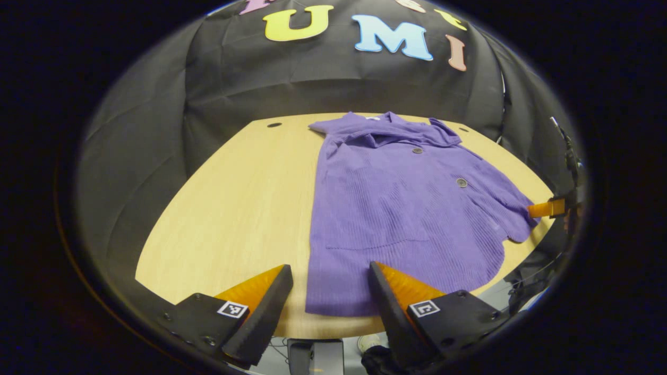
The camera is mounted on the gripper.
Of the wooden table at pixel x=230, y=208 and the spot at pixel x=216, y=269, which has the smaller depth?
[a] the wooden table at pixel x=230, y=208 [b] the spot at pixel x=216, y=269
[b]
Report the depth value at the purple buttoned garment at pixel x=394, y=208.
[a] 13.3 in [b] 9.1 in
[b]
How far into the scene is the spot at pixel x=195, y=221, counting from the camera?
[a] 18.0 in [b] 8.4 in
[b]
